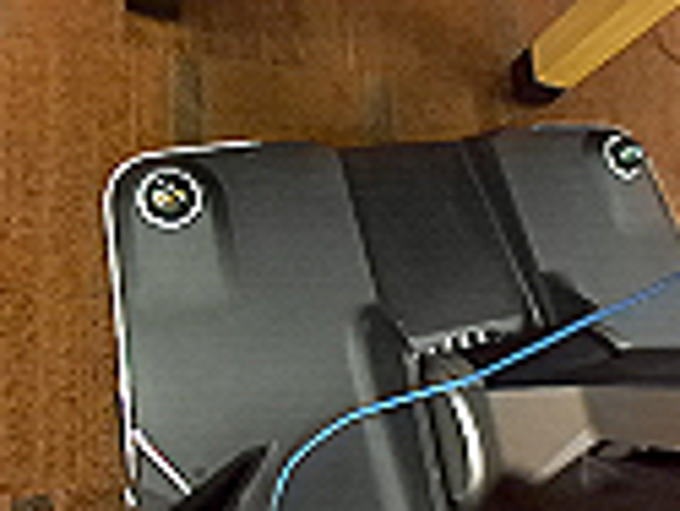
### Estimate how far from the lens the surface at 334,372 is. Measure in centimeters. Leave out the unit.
42.7

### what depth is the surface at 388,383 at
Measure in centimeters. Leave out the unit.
41.9

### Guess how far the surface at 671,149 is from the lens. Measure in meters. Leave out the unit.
1.075

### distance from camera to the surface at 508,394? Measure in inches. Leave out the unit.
13.1

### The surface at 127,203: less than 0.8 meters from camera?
yes

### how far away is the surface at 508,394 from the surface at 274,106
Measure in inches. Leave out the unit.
24.7

